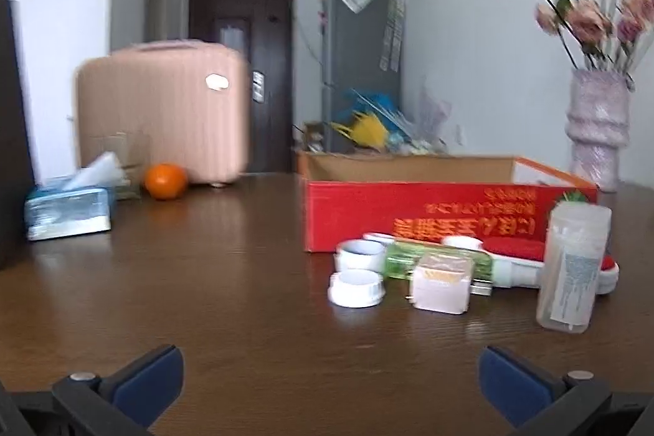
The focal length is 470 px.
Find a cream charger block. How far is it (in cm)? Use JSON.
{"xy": [441, 290], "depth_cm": 32.0}
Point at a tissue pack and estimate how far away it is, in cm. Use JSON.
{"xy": [69, 209], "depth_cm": 48.0}
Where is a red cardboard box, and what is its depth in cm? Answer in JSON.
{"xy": [445, 206], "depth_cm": 43.8}
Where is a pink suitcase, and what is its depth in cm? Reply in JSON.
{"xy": [165, 109], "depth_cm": 68.8}
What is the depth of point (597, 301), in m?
0.331
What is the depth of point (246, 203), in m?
0.634
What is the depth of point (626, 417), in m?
0.077
